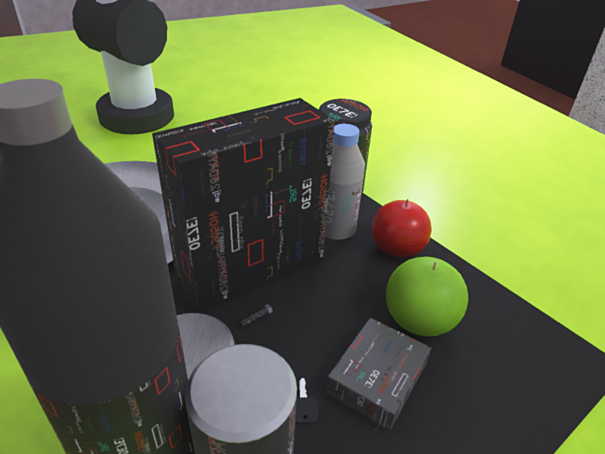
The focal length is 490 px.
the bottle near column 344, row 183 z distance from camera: 22.4 in.
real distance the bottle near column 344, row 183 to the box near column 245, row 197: 5.9 in.
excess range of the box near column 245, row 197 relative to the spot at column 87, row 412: 7.7 in.
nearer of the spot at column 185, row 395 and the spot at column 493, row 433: The spot at column 185, row 395.
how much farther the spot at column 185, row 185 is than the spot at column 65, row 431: 5.2 in.
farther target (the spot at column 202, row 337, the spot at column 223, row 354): The spot at column 202, row 337.
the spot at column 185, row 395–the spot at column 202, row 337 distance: 5.0 in.
